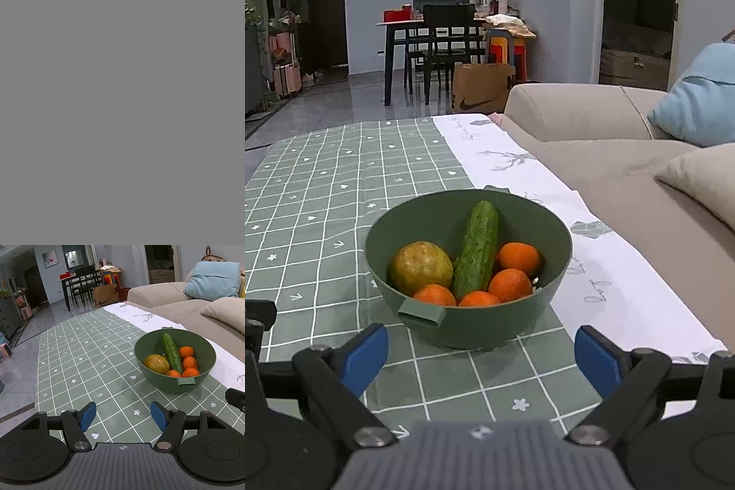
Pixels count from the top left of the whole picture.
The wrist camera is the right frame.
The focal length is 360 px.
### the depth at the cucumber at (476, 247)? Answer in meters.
0.374 m

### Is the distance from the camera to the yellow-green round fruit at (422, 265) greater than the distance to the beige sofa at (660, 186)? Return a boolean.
false

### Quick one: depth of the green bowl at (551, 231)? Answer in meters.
0.375 m

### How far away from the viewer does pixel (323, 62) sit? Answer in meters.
4.721 m

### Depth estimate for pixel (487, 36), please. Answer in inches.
103.8 in

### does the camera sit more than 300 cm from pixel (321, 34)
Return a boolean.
true

